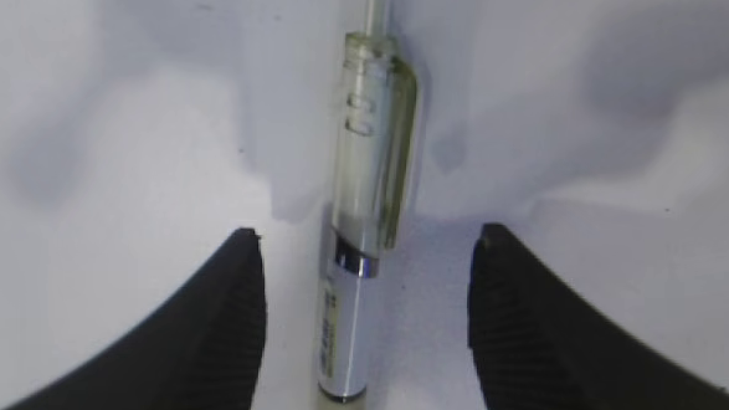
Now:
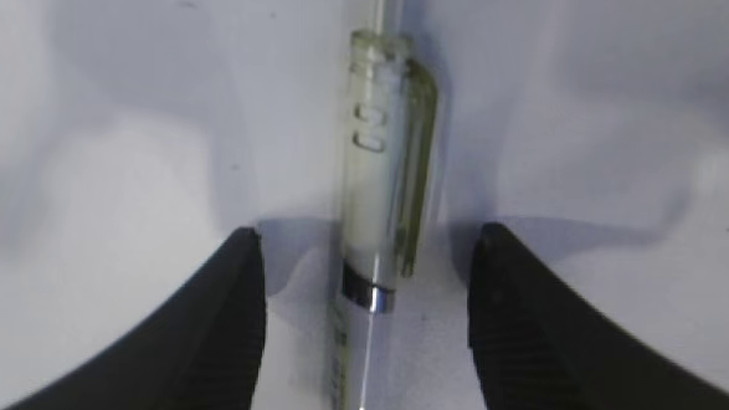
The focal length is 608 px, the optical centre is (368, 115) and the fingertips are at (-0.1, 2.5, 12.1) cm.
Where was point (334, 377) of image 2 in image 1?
[324, 336]
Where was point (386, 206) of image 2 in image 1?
[373, 184]
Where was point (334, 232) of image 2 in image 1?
[326, 206]
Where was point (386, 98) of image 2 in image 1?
[374, 90]
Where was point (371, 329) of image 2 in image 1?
[359, 294]
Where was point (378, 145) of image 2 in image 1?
[366, 130]
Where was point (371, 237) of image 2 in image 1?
[359, 211]
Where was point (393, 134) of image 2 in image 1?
[379, 122]
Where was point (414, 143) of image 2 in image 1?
[397, 131]
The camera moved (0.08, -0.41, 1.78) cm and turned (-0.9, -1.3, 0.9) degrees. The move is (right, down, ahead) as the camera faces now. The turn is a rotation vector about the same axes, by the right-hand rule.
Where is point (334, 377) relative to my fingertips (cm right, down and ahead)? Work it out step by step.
In image 1: (324, 336)
Lens distortion: small
With the camera's turn undone = (324, 336) rotated by (0.9, 1.3, -0.9) degrees = (341, 326)
Shift in y = 326 − 377 = -51 px
Pixels from centre = 326 − 115 = 211 px
Depth = (focal length × move down − pixels from centre × move ahead) / shift = (608 × (-0.41) − 211 × 1.78) / (-51) = (-249.28 − 375.58) / (-51) = -624.86 / (-51) = 12.3 cm
Right of the camera = (x − centre x) × depth / focal length = (334 − 368) × 12.3 / 608 = -0.7 cm
Down from the camera = (y − centre y) × depth / focal length = (377 − 115) × 12.3 / 608 = 5.3 cm
Offset = (right, down, depth) − fingertips = (-0.7, 5.3, 12.3) − (-0.1, 2.5, 12.1) = (-0.6, 2.8, 0.2) cm
Would closing now pinch that exact spot? no
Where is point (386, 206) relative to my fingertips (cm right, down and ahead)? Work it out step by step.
In image 1: (373, 184)
Lens distortion: small
With the camera's turn undone = (373, 184) rotated by (0.9, 1.3, -0.9) degrees = (388, 174)
Shift in y = 174 − 206 = -32 px
Pixels from centre = 174 − 115 = 59 px
Depth = (focal length × move down − pixels from centre × move ahead) / shift = (608 × (-0.41) − 59 × 1.78) / (-32) = (-249.28 − 105.02) / (-32) = -354.3 / (-32) = 11.1 cm
Right of the camera = (x − centre x) × depth / focal length = (386 − 368) × 11.1 / 608 = 0.3 cm
Down from the camera = (y − centre y) × depth / focal length = (206 − 115) × 11.1 / 608 = 1.7 cm
Offset = (right, down, depth) − fingertips = (0.3, 1.7, 11.1) − (-0.1, 2.5, 12.1) = (0.4, -0.8, -1.0) cm
Would closing now pinch that exact spot? maybe
